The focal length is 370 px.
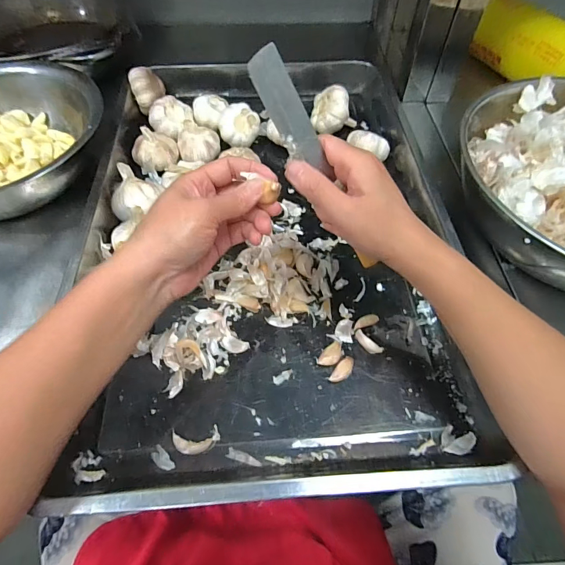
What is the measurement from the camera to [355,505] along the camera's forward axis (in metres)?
0.621

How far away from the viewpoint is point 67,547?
53.2cm

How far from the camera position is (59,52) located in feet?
1.726

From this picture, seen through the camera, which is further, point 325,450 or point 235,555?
point 235,555

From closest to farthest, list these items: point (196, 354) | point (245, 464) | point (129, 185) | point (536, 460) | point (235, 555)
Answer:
point (536, 460) < point (245, 464) < point (196, 354) < point (129, 185) < point (235, 555)

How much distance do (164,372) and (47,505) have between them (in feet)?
0.411

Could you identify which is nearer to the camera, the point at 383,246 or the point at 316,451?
the point at 383,246

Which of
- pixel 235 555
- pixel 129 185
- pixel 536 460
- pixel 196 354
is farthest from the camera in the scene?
pixel 235 555

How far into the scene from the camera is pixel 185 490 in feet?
0.832

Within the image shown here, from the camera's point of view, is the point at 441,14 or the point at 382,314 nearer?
the point at 382,314

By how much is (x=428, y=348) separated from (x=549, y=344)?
0.406 ft

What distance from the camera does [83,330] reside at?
0.232m

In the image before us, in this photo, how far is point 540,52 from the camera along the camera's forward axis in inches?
22.32

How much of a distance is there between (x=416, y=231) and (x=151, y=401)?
269 millimetres

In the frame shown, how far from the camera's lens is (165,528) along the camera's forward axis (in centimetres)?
57.9

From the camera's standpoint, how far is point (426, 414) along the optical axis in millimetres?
327

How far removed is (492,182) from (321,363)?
0.259 meters

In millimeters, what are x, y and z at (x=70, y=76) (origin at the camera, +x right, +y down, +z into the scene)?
(-281, -273, 484)

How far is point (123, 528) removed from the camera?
570mm

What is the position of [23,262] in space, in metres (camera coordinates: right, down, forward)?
(-0.300, -0.023, 0.423)

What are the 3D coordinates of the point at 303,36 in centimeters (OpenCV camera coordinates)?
(5.4, -63.2, 93.7)

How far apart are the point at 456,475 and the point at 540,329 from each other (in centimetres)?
12.3

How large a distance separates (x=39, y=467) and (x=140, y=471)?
83 millimetres
